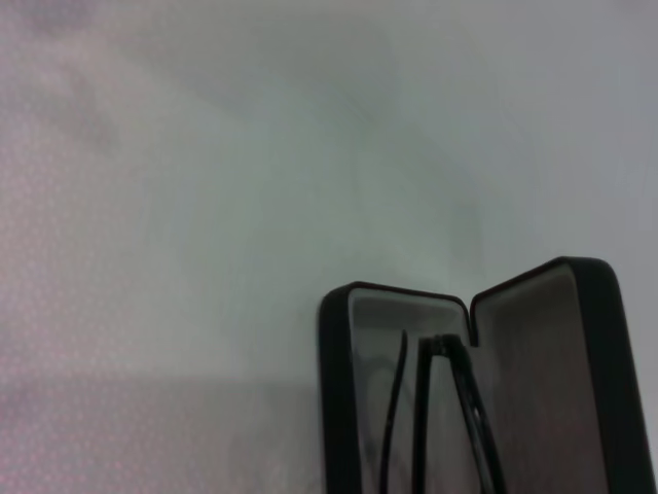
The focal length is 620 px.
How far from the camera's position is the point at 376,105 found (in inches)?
10.38

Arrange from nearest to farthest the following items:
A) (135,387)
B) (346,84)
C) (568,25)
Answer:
(135,387), (346,84), (568,25)

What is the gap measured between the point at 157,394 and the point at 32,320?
0.129 ft

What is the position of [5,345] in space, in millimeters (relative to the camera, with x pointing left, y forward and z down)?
(83, 158, 24)

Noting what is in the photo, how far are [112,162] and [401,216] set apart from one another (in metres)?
0.115

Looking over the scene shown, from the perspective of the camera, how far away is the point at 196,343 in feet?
0.629

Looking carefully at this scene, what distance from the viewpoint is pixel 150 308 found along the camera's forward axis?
7.29 inches

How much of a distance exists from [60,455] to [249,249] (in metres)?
0.084

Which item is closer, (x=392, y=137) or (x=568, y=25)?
(x=392, y=137)

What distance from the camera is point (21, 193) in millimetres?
169

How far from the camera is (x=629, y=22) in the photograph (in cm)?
42.9

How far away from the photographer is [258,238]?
21.3 cm

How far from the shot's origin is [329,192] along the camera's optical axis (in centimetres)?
23.6

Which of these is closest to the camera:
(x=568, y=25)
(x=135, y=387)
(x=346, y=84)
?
(x=135, y=387)

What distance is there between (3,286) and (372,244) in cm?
12.8

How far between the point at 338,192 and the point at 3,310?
122 millimetres

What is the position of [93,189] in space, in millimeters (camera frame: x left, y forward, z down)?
(70, 180, -17)

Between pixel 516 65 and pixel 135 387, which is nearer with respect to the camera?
pixel 135 387

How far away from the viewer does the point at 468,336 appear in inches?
9.35

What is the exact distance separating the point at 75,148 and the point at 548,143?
23.8 centimetres

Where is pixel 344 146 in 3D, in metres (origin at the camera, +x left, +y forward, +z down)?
(-0.004, 0.247, -0.040)

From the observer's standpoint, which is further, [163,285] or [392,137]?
[392,137]

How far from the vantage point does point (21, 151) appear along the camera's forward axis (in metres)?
0.171
